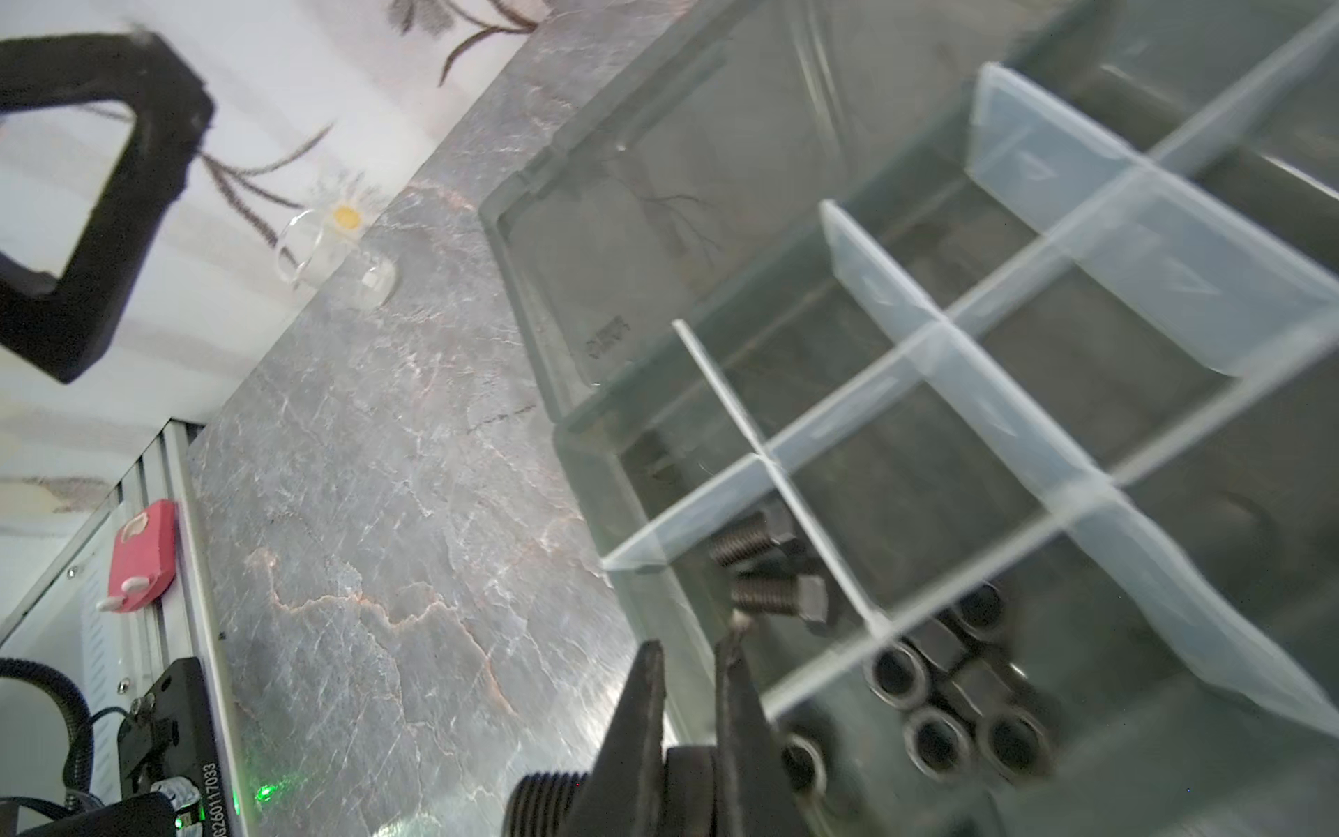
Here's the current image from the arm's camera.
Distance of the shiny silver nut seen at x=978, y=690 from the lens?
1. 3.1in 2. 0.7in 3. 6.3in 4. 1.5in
3.
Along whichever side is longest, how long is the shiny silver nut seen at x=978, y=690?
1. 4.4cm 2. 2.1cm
2.
